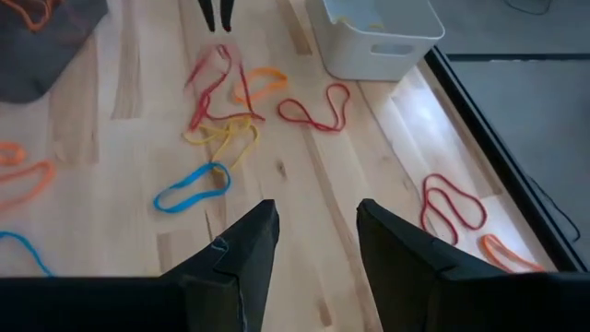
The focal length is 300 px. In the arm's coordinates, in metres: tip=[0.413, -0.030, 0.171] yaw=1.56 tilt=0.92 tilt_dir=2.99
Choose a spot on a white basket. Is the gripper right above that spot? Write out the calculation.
White basket: pixel (378, 35)
Going straight down, the gripper lands at: (267, 290)
Gap right in the picture ≈ 0.104 m
Gap up in the picture ≈ 0.259 m
Picture right, in the arm's axes = (cos(yaw), sin(yaw)) = (cos(1.56), sin(1.56)) = (0.011, 1.000)
Picture up, in the arm's axes = (-sin(yaw), cos(yaw)) = (-1.000, 0.011)
Move = gap right × picture right + gap up × picture up = 0.104 × (0.011, 1.000) + 0.259 × (-1.000, 0.011) = (-0.258, 0.107) m
New position = tip + move = (0.413, -0.030) + (-0.258, 0.107) = (0.155, 0.077) m
Distance to move = √((-0.258)² + 0.107²) = 0.279 m
Lined up (within 0.02 m)? 0.279 ≥ 0.02, so no
